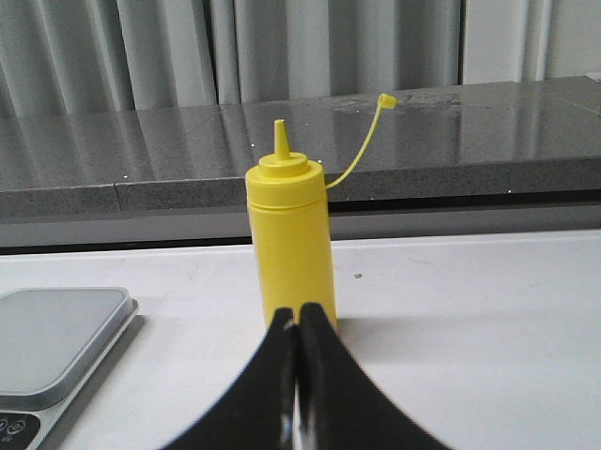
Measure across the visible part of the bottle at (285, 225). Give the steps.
True span ~ 5.9 cm
Opposite edges: (251, 229), (327, 221)
Span in the image = sqrt((327 - 251)**2 + (229 - 221)**2) = 76 px
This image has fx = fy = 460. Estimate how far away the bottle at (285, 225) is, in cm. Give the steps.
Depth = focal length * true span / span in the image = 460 * 5.9 / 76 = 35.7 cm
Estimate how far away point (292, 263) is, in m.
0.35
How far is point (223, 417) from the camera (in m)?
0.07
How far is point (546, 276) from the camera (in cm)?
48.2
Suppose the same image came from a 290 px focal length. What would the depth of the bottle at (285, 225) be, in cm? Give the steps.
Depth = focal length * true span / span in the image = 290 * 5.9 / 76 = 22.5 cm
